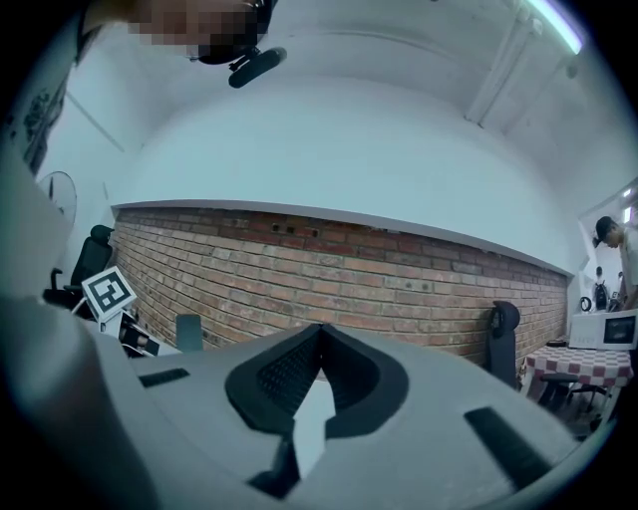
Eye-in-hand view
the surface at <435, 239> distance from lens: 635 mm.
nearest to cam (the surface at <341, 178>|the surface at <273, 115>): The surface at <341, 178>.
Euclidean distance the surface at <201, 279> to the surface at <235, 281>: 216 mm.
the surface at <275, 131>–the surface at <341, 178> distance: 546 mm.
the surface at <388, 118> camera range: 731 mm.
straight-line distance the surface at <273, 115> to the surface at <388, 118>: 764 mm.
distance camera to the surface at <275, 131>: 730 mm.
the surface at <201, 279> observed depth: 651 mm.
